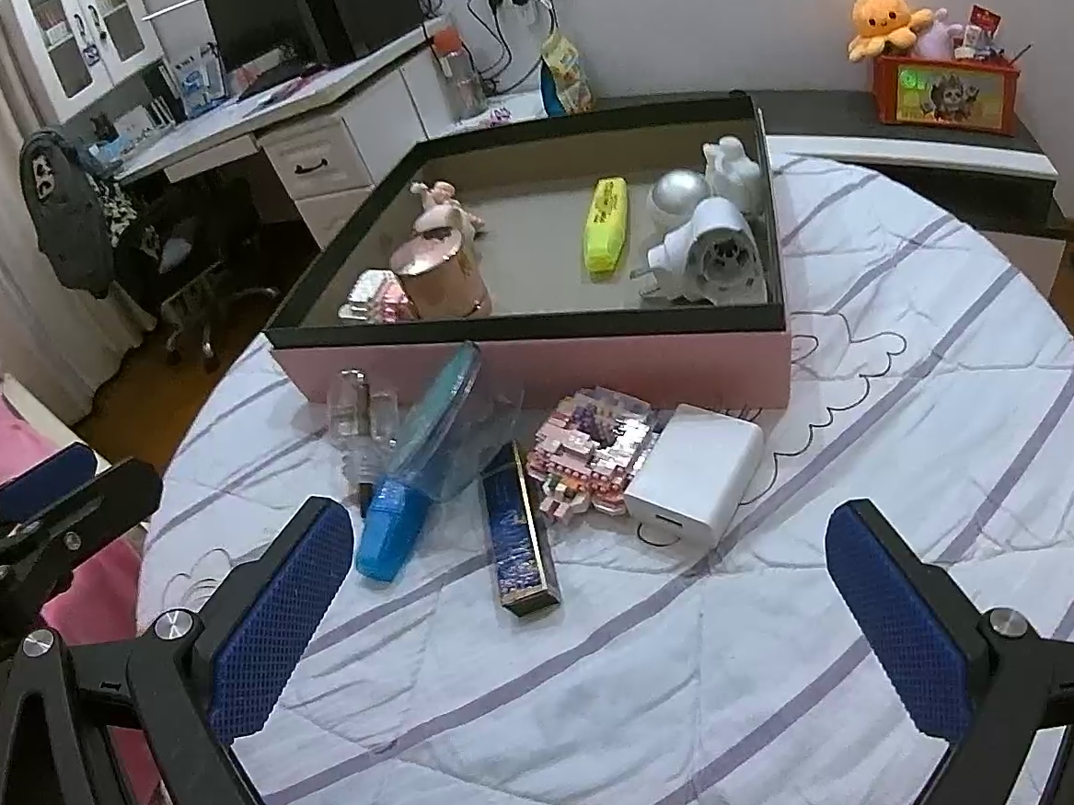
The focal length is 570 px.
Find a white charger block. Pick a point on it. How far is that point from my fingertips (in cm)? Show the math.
Where the fingertips would meet: at (590, 500), depth ≈ 12.9 cm
White charger block: at (694, 473), depth ≈ 21.2 cm
Forward = object depth - fingertip depth = 21.2 - 12.9 = 8.3 cm
Right of the fingertips ≈ 4.1 cm
Down from the fingertips ≈ 1.3 cm
Total distance = sqrt(forward^2 + right^2 + down^2) = sqrt(8.3^2 + 4.1^2 + 1.3^2) = 9.3 cm
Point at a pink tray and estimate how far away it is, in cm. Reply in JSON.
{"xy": [597, 362], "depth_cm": 24.8}
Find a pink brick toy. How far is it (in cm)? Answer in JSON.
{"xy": [593, 450], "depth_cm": 22.9}
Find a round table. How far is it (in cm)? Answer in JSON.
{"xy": [919, 431], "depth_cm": 21.4}
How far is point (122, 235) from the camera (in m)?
1.335
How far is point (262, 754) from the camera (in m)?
0.164
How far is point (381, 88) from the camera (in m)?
1.187
